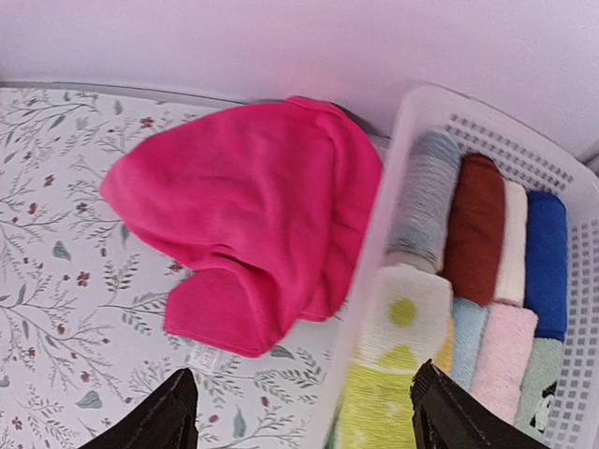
What depth does the camera see the spot at (139, 217) at in centimetres?
26.5
The spot at (473, 347) is how far from the camera in centimetres?
21.9
what is distance of the spot at (542, 75) to the camera
(in centimetres)
21.4
